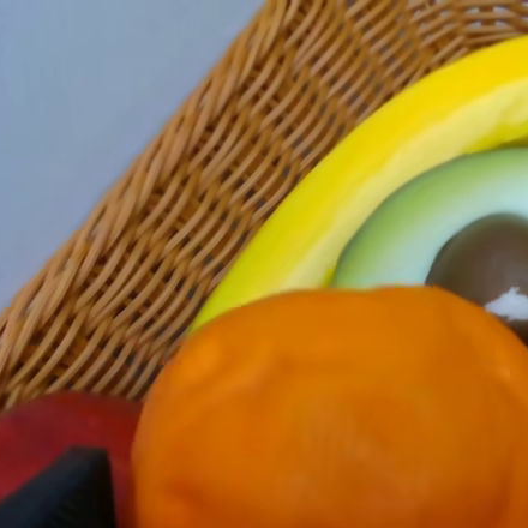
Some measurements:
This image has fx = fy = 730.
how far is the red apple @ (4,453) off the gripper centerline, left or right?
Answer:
65 millimeters left
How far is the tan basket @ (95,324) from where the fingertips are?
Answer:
109 millimeters
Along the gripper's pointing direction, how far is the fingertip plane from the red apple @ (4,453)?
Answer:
16 millimeters
